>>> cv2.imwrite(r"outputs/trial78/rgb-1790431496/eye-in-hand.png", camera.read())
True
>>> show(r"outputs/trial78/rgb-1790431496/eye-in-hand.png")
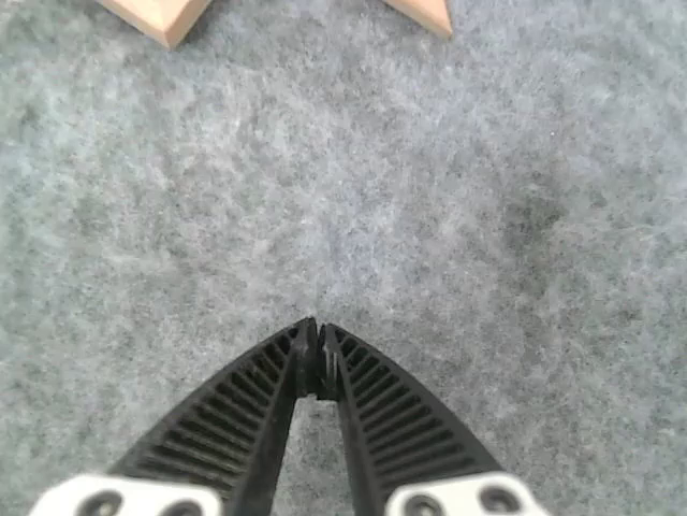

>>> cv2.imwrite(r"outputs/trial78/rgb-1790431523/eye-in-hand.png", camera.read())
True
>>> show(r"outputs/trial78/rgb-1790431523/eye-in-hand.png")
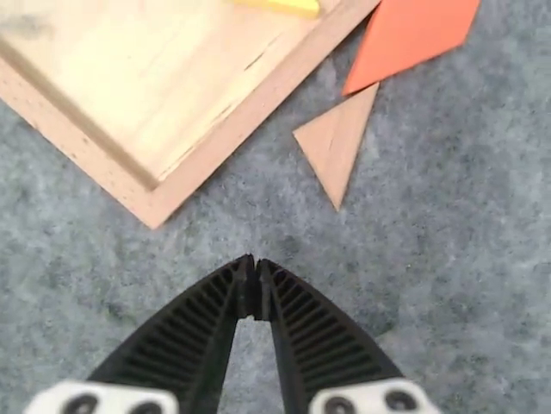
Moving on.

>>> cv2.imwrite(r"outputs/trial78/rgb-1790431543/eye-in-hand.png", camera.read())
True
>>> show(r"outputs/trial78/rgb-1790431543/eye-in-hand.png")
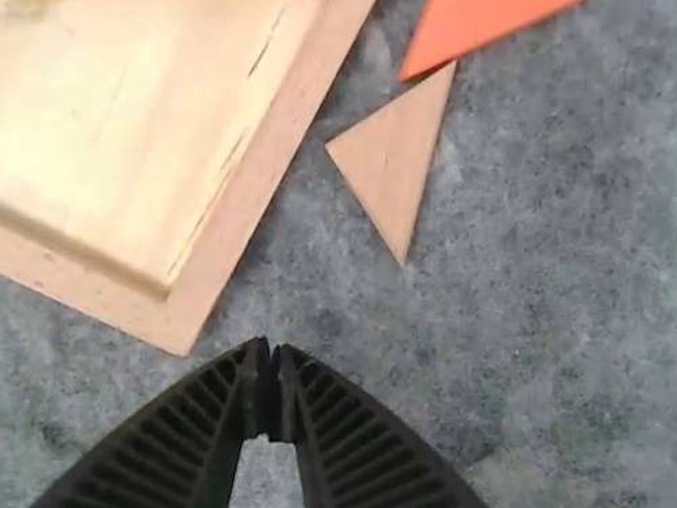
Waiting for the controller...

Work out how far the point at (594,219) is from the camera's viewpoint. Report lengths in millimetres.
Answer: The distance between the camera and the point at (594,219) comes out to 163 mm.
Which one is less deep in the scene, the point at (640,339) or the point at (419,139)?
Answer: Looking at the point at (640,339) and the point at (419,139), what sits nearer the lens is the point at (419,139).
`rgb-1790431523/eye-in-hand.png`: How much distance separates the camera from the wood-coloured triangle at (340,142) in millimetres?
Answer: The wood-coloured triangle at (340,142) is at a depth of 141 mm.
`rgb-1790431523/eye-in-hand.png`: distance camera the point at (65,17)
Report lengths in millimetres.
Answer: The distance between the lens and the point at (65,17) is 126 mm.
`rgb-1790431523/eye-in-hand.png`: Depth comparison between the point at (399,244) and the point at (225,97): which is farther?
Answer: Given the point at (399,244) and the point at (225,97), the farther one from the lens is the point at (399,244).
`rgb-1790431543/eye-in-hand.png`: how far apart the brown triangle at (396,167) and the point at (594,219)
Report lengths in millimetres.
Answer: A string stretched from the brown triangle at (396,167) to the point at (594,219) would measure 58 mm.
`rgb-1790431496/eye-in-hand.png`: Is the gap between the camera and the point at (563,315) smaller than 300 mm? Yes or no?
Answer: Yes
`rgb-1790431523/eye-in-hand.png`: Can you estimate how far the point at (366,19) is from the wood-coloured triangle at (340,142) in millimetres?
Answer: From the wood-coloured triangle at (340,142) to the point at (366,19) it is 47 mm.
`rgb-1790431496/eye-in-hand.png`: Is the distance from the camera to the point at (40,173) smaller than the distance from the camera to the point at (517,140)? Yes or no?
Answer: Yes
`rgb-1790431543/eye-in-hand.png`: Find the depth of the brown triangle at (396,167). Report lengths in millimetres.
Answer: The brown triangle at (396,167) sits 143 mm from the camera.
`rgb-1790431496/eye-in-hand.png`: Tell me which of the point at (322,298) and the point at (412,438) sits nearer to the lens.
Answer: Comparing the point at (322,298) and the point at (412,438), the smaller distance from the camera belongs to the point at (412,438).
